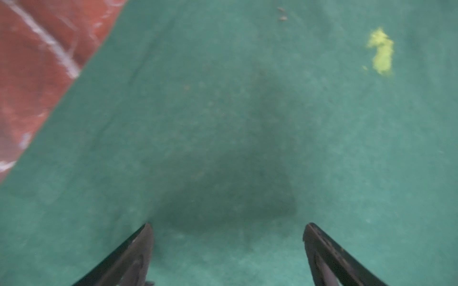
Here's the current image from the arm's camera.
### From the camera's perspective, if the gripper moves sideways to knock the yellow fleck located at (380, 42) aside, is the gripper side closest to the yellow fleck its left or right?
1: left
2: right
2

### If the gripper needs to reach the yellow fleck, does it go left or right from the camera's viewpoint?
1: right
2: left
1

